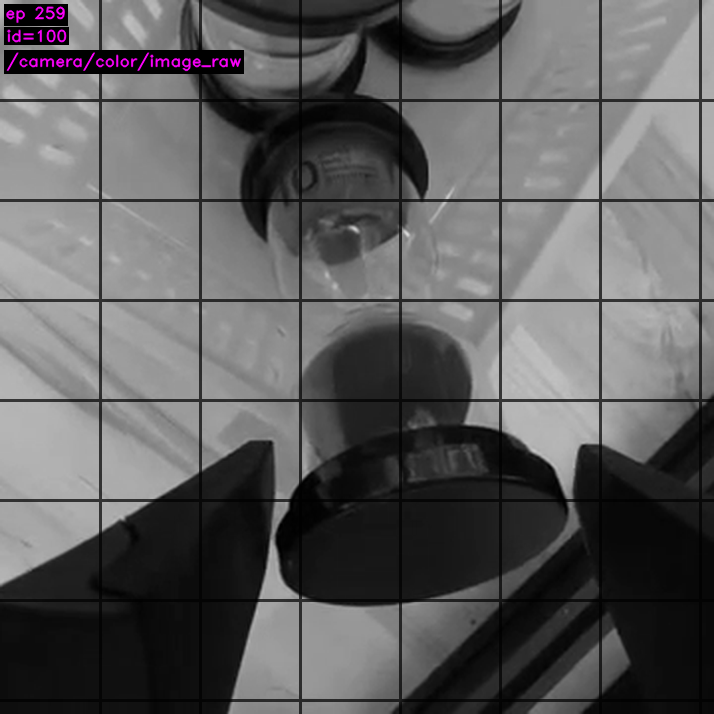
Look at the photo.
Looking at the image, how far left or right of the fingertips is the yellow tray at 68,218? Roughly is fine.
3in left

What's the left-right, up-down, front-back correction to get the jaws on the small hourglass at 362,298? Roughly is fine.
0in left / 1in up / 1in forward

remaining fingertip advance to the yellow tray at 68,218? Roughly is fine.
2in

